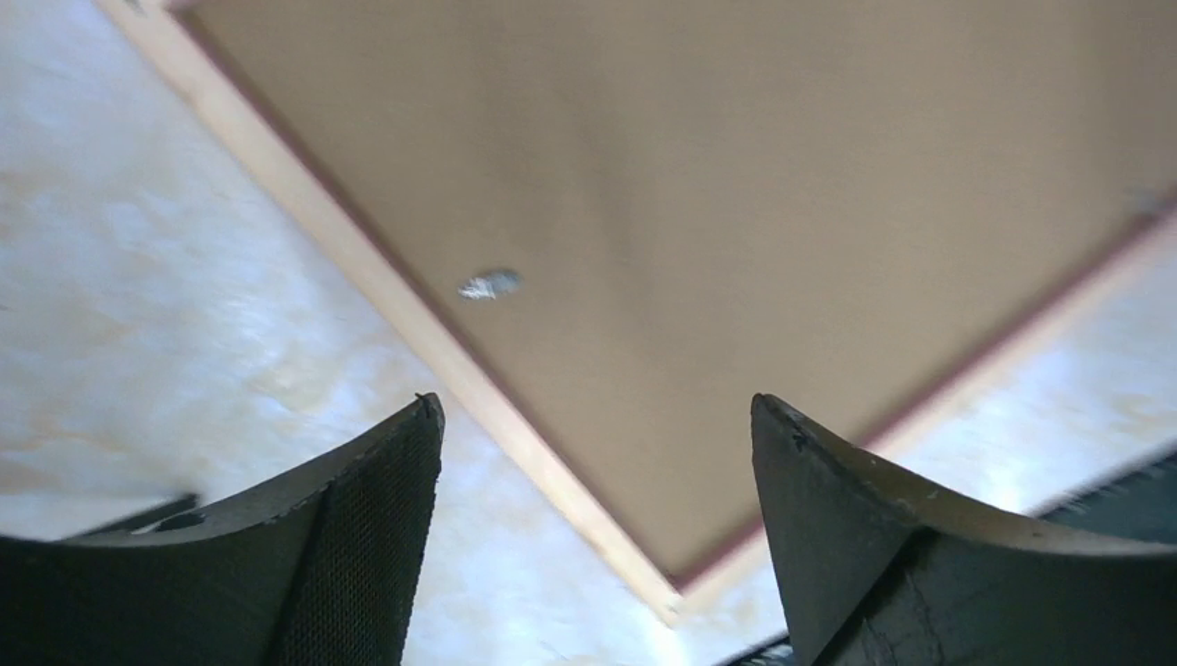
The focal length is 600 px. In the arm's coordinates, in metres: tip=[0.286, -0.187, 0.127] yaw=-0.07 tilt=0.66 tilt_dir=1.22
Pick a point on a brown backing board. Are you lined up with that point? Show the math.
Brown backing board: pixel (529, 118)
Spot straight below the gripper: (542, 318)
Gap right in the image ≈ -0.005 m
Gap up in the image ≈ 0.080 m
Image right, in the arm's axes = (cos(yaw), sin(yaw)) = (cos(-0.07), sin(-0.07)) = (0.998, -0.070)
Image up, in the arm's axes = (-sin(yaw), cos(yaw)) = (0.070, 0.998)
Move = gap right × image right + gap up × image up = -0.005 × (0.998, -0.070) + 0.080 × (0.070, 0.998) = (0.001, 0.080) m
Goal = tip + move = (0.286, -0.187) + (0.001, 0.080) = (0.287, -0.107) m
Distance to move = √(0.001² + 0.080²) = 0.080 m
Lined up (within 0.02 m)? 0.080 ≥ 0.02, so no
